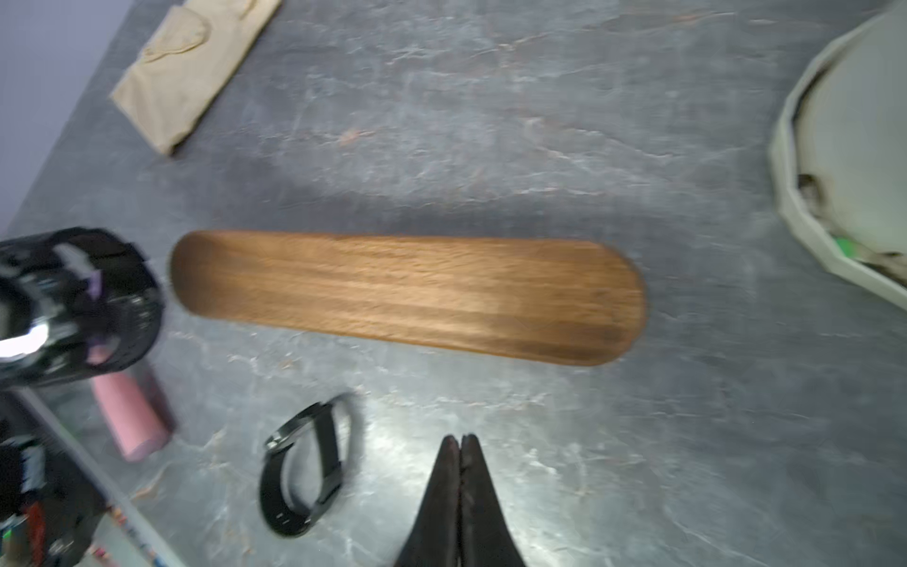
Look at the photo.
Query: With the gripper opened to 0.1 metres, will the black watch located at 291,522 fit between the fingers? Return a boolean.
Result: true
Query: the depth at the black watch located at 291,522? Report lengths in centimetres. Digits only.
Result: 21.8
